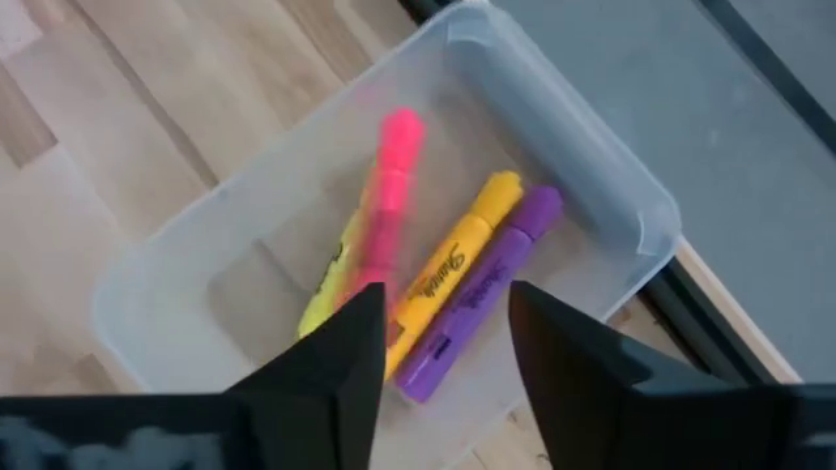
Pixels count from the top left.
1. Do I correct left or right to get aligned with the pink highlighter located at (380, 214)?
Going by the photo, left.
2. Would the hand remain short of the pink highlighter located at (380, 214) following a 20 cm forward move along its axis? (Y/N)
N
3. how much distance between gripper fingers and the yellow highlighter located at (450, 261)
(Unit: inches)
Approximately 3.6 in.
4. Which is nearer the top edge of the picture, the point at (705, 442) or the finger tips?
The finger tips are closer to the top edge than the point at (705, 442).
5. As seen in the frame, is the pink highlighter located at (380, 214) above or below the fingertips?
In the frame, the pink highlighter located at (380, 214) is above the fingertips.
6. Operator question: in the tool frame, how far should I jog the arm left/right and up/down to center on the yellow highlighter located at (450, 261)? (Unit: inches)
Go 0.2 in to the right and 1.0 in down.
